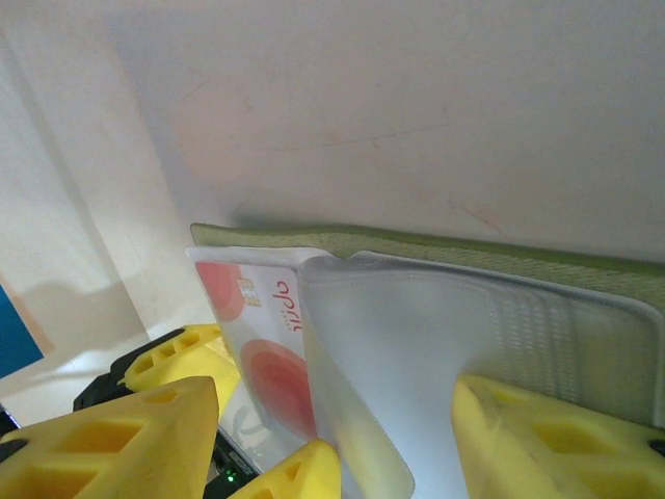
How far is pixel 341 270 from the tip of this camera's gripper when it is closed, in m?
0.03

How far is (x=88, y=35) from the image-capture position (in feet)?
0.73

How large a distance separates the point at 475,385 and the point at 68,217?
0.62m

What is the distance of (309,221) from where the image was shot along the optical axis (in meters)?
0.13

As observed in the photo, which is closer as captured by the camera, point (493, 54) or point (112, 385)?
point (493, 54)

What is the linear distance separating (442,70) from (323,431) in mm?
125

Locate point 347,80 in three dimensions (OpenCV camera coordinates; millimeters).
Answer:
(4, -38, 91)

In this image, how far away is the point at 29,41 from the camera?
0.37m

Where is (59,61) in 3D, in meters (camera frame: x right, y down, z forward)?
(-0.208, -0.144, 0.310)

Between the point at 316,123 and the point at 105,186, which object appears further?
the point at 105,186

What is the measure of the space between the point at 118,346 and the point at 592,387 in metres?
0.67

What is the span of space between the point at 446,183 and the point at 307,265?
0.05m

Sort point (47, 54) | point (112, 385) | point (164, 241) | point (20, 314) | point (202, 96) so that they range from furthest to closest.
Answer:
1. point (20, 314)
2. point (47, 54)
3. point (164, 241)
4. point (112, 385)
5. point (202, 96)

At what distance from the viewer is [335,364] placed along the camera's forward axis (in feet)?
0.41

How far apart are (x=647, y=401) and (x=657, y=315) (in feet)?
0.06

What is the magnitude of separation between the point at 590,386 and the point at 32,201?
2.107 ft

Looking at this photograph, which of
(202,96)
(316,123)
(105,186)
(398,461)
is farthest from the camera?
(105,186)

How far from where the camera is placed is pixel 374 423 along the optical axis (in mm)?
126

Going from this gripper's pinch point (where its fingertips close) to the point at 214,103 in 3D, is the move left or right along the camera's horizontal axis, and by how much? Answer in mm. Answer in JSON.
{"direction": "left", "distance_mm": 42}

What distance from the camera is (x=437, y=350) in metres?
0.10

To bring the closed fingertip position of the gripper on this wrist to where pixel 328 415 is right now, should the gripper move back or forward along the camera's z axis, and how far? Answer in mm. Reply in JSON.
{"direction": "forward", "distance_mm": 47}

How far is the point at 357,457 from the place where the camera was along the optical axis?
13.7 cm

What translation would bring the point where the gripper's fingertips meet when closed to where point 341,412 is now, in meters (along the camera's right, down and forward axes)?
(0.002, 0.020, 0.041)

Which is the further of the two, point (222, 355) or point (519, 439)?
point (222, 355)

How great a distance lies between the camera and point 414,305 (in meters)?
0.10

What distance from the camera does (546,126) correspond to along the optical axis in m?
0.06

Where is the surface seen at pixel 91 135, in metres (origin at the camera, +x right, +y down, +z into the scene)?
(-0.194, -0.093, 0.329)
